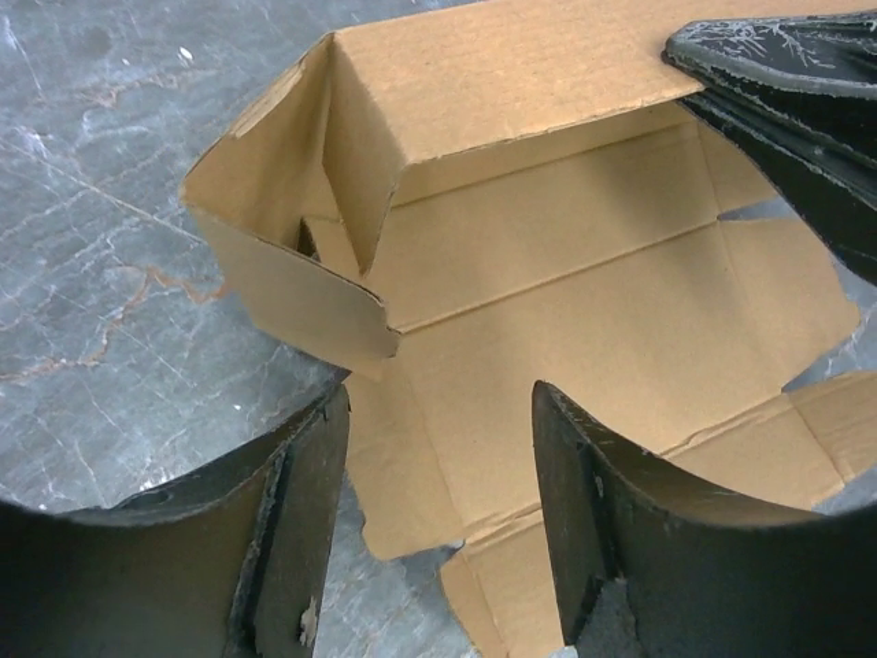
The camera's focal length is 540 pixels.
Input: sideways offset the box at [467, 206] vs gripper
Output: 1.2 centimeters right
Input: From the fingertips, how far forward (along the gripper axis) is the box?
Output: 11.1 centimeters
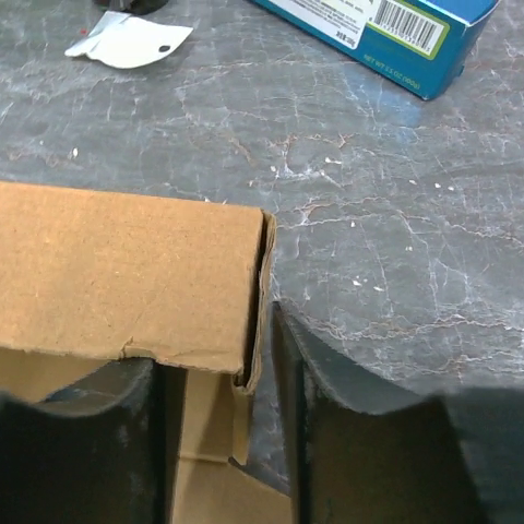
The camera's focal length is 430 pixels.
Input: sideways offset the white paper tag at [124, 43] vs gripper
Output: 6.7 centimeters left
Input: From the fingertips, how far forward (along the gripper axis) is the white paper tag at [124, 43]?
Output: 20.3 centimeters
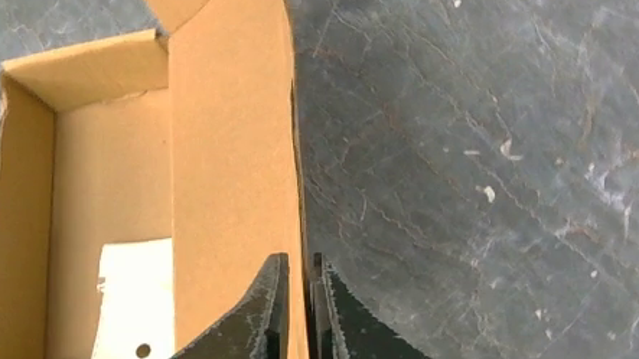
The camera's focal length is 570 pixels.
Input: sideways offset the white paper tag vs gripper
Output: 8.5 centimeters left
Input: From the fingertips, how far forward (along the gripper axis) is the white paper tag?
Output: 4.9 centimeters
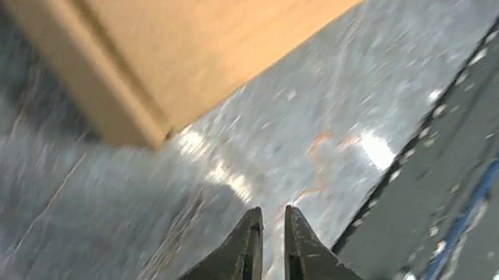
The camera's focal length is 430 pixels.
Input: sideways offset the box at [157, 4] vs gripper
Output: 2.2 centimeters left
